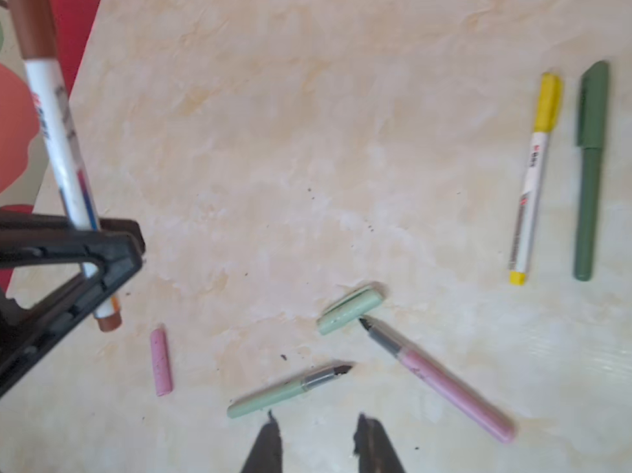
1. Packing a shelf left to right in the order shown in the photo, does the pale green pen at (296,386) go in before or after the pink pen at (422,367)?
before
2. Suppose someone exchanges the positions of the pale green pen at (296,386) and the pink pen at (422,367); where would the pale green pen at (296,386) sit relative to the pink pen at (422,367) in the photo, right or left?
right
